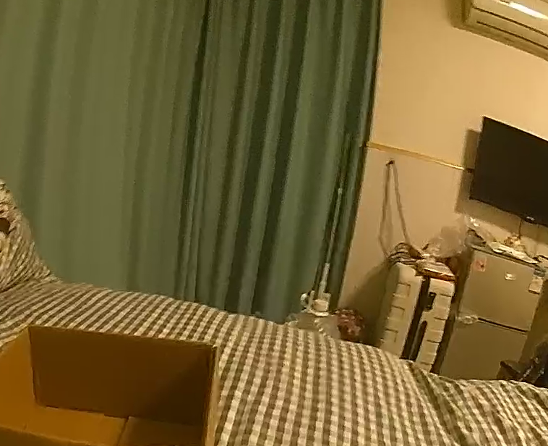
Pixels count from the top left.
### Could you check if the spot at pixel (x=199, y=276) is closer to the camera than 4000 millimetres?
yes

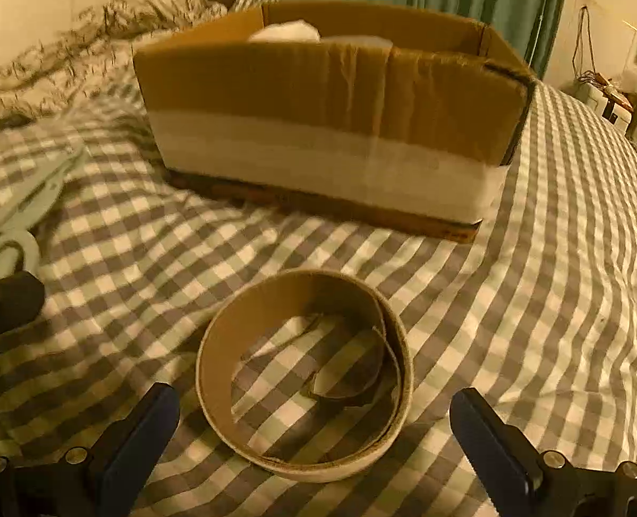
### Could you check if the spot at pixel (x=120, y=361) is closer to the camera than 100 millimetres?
no

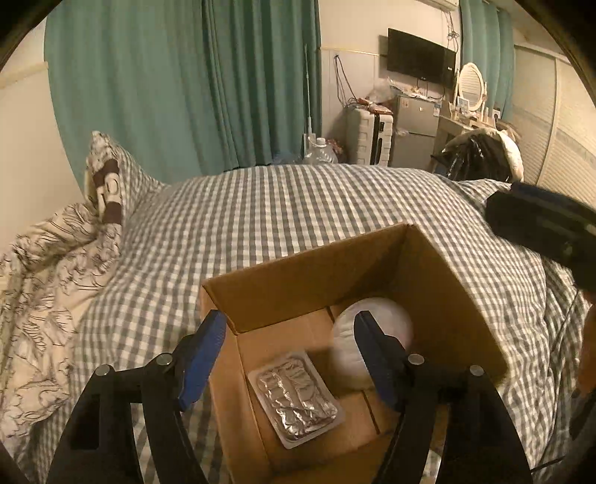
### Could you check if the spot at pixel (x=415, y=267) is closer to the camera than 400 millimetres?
yes

